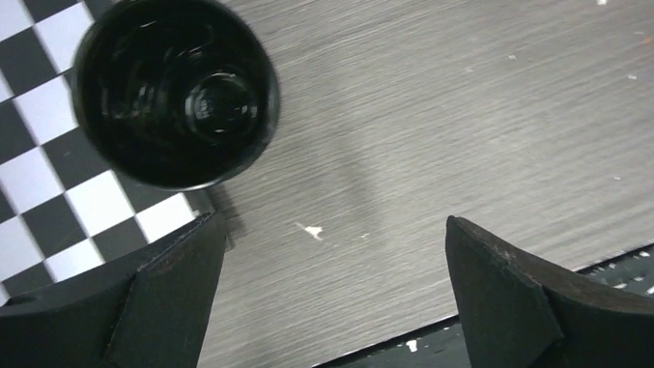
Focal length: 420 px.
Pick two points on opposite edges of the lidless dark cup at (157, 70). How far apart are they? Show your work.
Actual span ≈ 8.9 cm
Edge pixels: (107, 12), (244, 170)
Span in the image = √((244 - 107)² + (170 - 12)²) = 209 px
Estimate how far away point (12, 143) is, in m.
0.280
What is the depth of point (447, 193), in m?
0.315
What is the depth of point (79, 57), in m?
0.178
